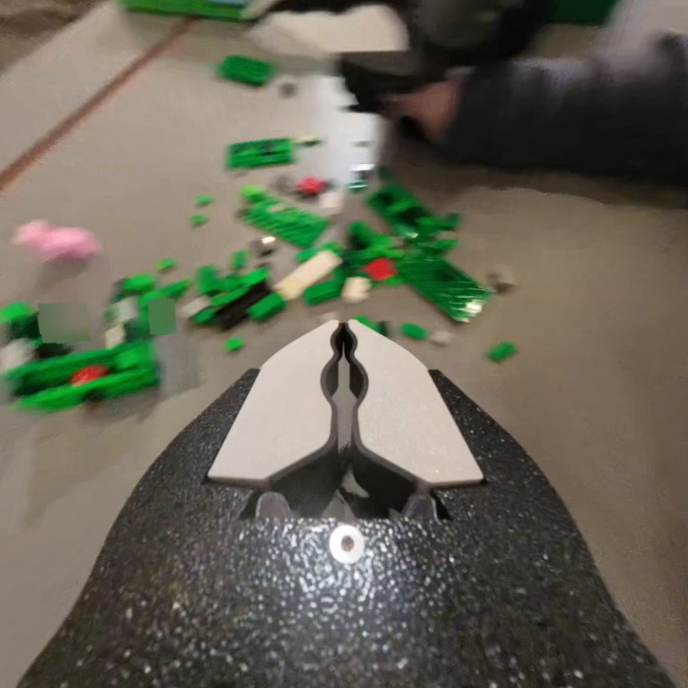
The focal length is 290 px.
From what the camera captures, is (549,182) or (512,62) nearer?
(512,62)

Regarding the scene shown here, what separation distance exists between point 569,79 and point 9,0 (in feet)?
13.43

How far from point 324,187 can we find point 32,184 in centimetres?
28.6

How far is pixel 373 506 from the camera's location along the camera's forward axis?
0.518 ft

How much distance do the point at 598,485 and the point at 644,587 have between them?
44 millimetres

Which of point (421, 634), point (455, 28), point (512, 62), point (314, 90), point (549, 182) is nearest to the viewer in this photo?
point (421, 634)

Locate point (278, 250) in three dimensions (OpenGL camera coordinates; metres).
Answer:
(-0.052, 0.074, -0.230)

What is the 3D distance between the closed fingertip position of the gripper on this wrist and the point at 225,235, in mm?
159

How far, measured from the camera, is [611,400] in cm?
17.1

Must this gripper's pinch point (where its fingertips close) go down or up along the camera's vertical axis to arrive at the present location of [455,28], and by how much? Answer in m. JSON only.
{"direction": "up", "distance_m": 0.174}

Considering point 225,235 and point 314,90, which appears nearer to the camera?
point 225,235

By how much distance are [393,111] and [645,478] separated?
30.6 centimetres

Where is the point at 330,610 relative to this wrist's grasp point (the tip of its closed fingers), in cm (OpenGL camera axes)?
(-0.2, -4.8, 10.2)

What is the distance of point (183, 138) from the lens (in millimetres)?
292

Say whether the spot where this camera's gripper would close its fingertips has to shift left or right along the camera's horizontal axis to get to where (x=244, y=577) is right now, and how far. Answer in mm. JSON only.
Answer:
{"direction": "left", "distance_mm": 16}

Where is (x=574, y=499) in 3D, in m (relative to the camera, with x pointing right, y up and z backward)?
(0.122, -0.083, -0.153)

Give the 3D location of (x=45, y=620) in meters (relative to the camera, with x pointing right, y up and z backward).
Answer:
(-0.152, -0.141, -0.147)

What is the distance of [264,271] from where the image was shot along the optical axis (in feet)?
0.70

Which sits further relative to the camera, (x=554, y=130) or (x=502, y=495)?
(x=554, y=130)

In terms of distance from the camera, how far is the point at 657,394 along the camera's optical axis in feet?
0.56

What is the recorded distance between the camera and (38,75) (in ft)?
1.17

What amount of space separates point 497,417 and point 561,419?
0.04m

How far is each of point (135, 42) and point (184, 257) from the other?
1.233 feet

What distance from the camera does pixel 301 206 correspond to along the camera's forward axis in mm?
247

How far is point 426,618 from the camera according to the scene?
1.64 inches

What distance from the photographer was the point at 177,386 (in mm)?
192

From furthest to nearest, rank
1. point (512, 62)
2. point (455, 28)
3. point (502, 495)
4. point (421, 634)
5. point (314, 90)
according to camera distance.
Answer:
point (314, 90)
point (512, 62)
point (455, 28)
point (502, 495)
point (421, 634)
